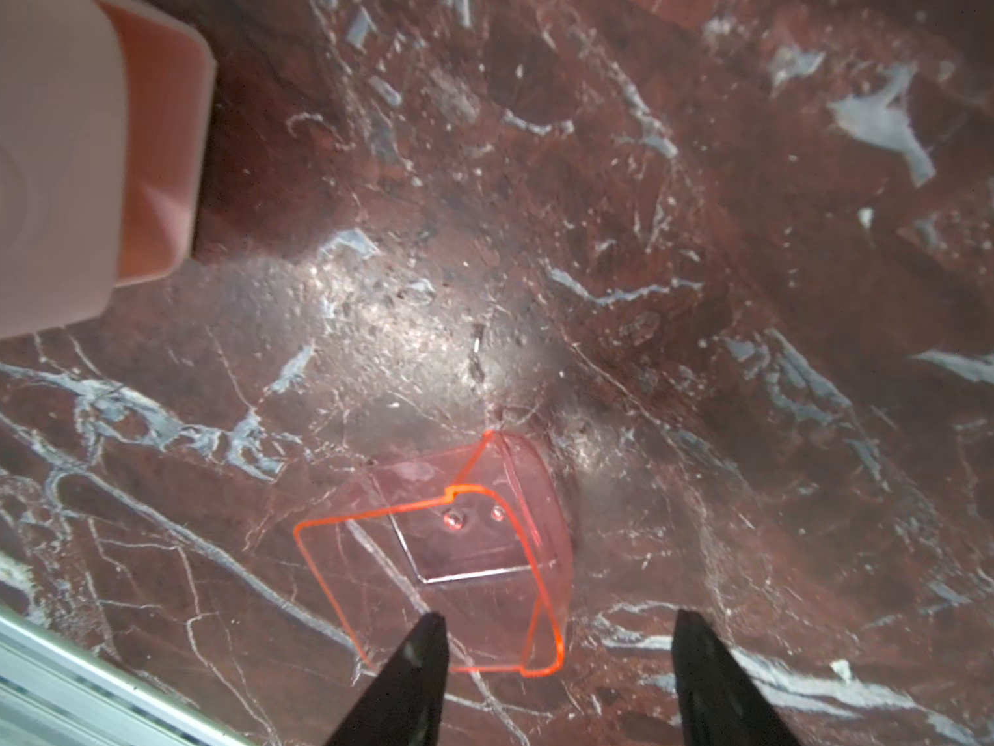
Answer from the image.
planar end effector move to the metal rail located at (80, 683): Left 21.6 centimetres and down 11.3 centimetres.
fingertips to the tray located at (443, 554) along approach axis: 4.4 centimetres.
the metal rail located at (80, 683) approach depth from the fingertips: 5.6 centimetres.
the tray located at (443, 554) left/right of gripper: Left.
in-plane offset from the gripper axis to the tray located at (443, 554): Left 3.9 centimetres and down 2.4 centimetres.
